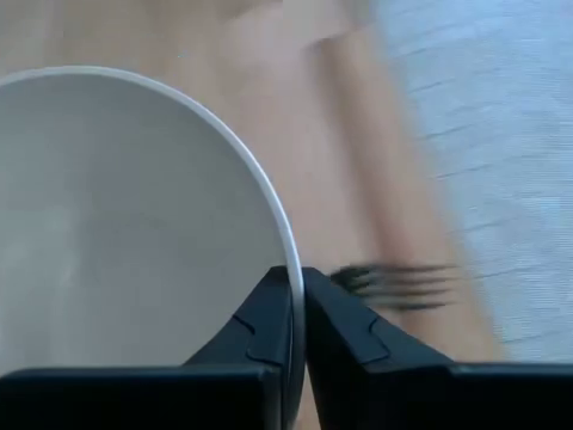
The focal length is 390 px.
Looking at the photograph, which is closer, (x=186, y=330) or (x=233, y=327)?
(x=233, y=327)

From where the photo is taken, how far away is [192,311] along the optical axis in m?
0.14

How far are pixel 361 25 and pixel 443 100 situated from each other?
0.08 m

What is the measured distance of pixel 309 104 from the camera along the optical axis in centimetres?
24.3

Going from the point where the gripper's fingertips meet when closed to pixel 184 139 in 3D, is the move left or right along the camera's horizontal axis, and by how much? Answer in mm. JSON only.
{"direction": "left", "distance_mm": 37}

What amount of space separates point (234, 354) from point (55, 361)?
111 millimetres

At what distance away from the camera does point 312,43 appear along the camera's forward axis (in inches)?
10.11

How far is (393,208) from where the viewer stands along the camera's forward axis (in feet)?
0.70

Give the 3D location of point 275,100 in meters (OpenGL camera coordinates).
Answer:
(-0.008, 0.073, -0.248)

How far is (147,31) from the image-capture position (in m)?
0.28

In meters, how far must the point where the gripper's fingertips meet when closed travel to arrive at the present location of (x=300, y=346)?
0.02

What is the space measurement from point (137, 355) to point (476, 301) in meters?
0.16

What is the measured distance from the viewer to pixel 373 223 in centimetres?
21.4

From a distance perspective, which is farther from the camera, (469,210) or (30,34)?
(30,34)

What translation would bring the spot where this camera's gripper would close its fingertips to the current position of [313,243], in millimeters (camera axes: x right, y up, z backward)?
(11, 3, -106)

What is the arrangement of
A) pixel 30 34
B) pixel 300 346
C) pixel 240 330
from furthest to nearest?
pixel 30 34, pixel 300 346, pixel 240 330

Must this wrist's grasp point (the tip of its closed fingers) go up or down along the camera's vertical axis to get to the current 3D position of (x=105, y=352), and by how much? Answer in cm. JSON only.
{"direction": "down", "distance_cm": 3.1}

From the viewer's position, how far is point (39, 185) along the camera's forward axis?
133mm

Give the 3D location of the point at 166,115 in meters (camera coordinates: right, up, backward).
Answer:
(-0.038, 0.032, -0.121)

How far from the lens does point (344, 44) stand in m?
0.25

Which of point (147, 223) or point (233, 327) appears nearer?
point (233, 327)

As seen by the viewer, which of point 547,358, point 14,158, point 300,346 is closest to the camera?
point 300,346

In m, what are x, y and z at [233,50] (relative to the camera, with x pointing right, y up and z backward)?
(-0.037, 0.113, -0.265)

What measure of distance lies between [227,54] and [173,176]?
0.17 metres

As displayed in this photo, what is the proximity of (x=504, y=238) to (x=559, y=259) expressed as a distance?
2.5 cm

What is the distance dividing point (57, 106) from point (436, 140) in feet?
0.62

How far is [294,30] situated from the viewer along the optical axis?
0.861 feet
